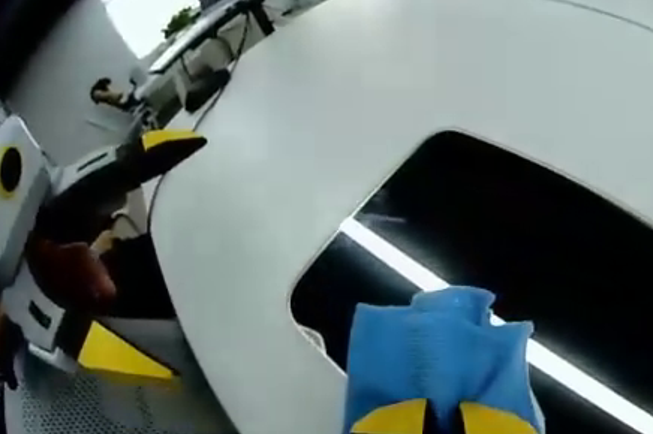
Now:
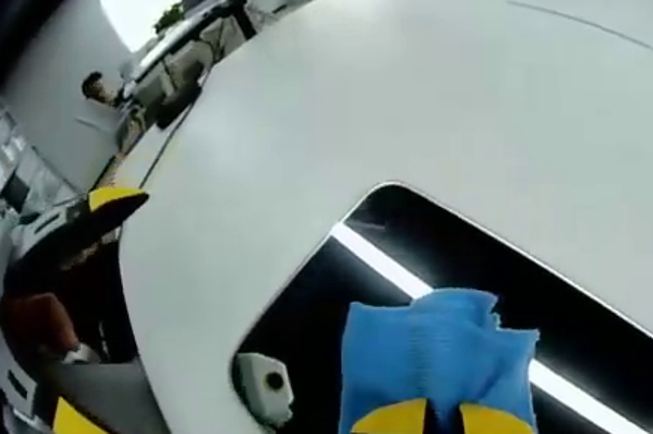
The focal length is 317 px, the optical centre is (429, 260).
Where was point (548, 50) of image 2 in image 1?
[561, 34]
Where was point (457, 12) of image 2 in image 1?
[473, 4]
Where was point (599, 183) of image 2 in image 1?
[619, 136]
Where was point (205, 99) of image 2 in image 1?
[232, 88]
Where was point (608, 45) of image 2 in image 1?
[613, 30]
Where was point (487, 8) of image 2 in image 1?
[500, 0]
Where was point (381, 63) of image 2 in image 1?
[410, 47]
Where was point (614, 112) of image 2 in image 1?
[624, 83]
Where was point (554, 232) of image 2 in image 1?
[587, 173]
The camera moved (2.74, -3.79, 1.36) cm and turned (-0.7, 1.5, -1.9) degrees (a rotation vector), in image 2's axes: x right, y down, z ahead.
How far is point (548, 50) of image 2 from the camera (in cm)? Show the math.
In image 1: (561, 34)
Lens distortion: too large to triangulate
Depth ~ 24.4 cm
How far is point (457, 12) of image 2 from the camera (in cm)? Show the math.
In image 1: (473, 4)
Lens distortion: too large to triangulate
Depth ~ 31.0 cm
